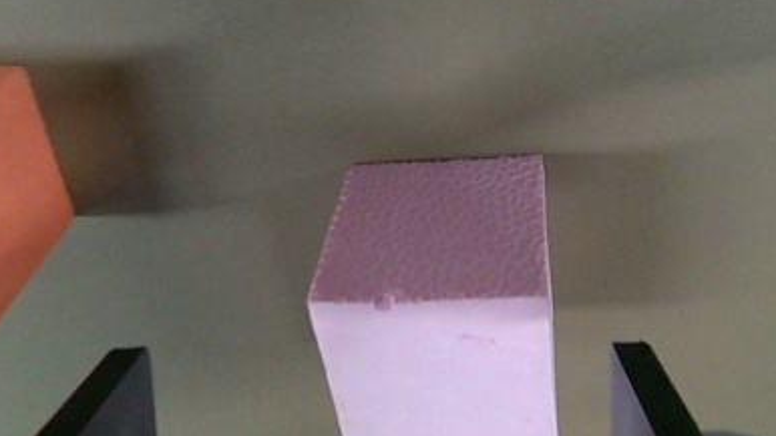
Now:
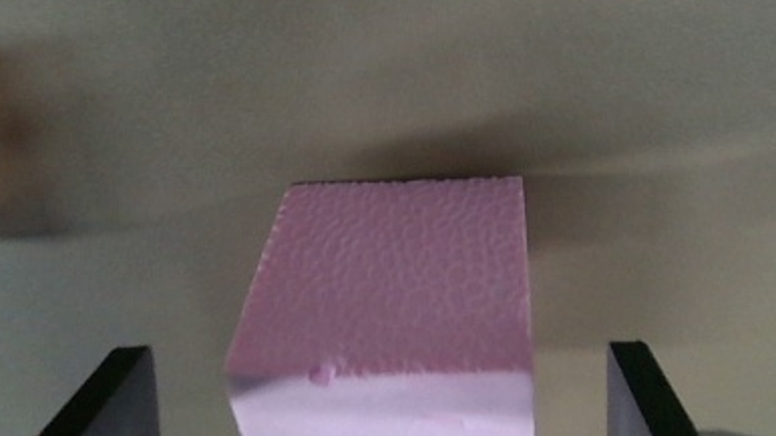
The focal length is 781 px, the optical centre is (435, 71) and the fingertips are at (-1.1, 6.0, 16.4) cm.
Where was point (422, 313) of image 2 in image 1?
[461, 257]
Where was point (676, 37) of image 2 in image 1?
[663, 37]
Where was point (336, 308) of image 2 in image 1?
[394, 255]
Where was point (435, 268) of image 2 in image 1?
[471, 224]
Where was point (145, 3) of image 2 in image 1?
[238, 18]
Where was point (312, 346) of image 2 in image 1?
[376, 283]
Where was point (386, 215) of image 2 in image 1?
[431, 187]
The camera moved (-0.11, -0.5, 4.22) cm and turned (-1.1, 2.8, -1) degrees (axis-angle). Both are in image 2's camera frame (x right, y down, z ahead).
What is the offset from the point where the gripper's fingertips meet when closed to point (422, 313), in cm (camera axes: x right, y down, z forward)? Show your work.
Match in image 1: (461, 257)
Lens distortion: small
Corrected for the turn = (461, 257) rotated by (1.1, -2.8, 1) degrees = (420, 241)
Parallax in y = 241 - 313 = -72 px
Pixels from centre = 241 - 71 = 170 px
Depth = (focal length * move down - pixels from centre * move ahead) / parallax = (781 * (-0.5) - 170 * 4.22) / (-72) = (-390.5 - 717.4) / (-72) = -1107.9 / (-72) = 15.4 cm
Right of the camera = (x - centre x) * depth / focal length = (422 - 435) * 15.4 / 781 = -0.3 cm
Down from the camera = (y - centre y) * depth / focal length = (313 - 71) * 15.4 / 781 = 4.8 cm
From the fingertips = (right, down, depth) - fingertips = (-0.3, 4.8, 15.4) - (-1.1, 6.0, 16.4) = (0.8, -1.2, -1.0) cm
Between the fingers? maybe
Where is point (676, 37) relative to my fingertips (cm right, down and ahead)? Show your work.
Match in image 1: (663, 37)
Lens distortion: small
Corrected for the turn = (663, 37) rotated by (1.1, -2.8, 1) degrees = (623, 26)
Parallax in x = 623 - 676 = -53 px
Pixels from centre = 623 - 435 = 188 px
Depth = (focal length * move right - pixels from centre * move ahead) / parallax = (781 * (-0.11) - 188 * 4.22) / (-53) = (-85.91 - 793.36) / (-53) = -879.27 / (-53) = 16.6 cm
Right of the camera = (x - centre x) * depth / focal length = (676 - 435) * 16.6 / 781 = 5.1 cm
Down from the camera = (y - centre y) * depth / focal length = (37 - 71) * 16.6 / 781 = -0.7 cm
From the fingertips = (right, down, depth) - fingertips = (5.1, -0.7, 16.6) - (-1.1, 6.0, 16.4) = (6.2, -6.7, 0.2) cm
Between the fingers? no
